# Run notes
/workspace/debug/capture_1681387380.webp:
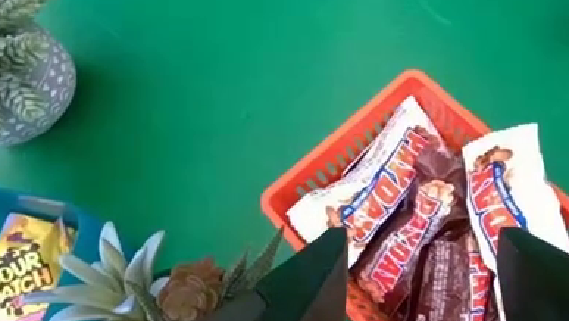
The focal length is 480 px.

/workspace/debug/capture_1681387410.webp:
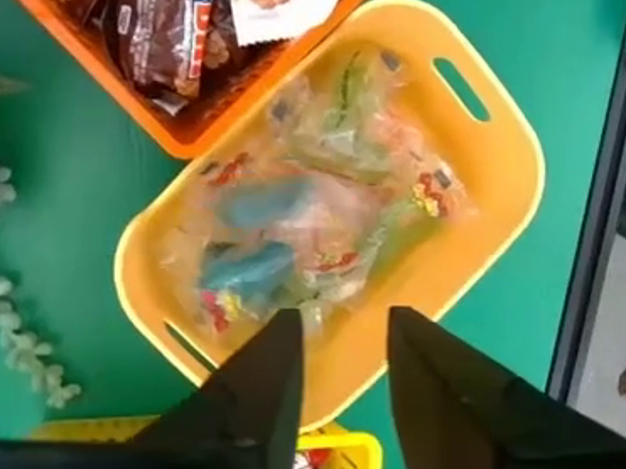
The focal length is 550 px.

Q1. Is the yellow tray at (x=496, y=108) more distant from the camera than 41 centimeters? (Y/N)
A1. N.

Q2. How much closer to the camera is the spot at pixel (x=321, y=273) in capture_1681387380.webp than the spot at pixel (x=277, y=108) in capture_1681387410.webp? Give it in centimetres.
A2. 13.2

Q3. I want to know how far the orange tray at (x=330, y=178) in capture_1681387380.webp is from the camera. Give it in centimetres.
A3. 26.7

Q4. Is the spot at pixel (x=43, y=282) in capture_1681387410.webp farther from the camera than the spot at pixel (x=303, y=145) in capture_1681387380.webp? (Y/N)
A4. N.

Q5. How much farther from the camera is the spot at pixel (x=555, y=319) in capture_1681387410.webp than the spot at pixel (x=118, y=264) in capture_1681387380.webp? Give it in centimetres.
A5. 6.5

